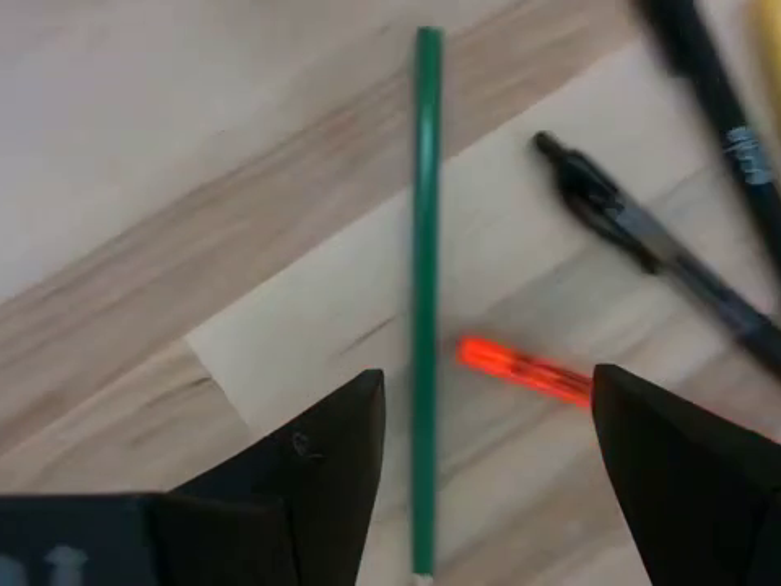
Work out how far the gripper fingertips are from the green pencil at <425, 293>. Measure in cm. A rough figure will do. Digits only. 5
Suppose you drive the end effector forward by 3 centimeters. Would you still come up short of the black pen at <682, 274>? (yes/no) yes
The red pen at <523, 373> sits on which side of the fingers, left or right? right
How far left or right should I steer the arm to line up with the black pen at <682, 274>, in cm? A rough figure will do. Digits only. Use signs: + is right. 6
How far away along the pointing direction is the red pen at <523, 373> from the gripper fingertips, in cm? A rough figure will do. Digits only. 4
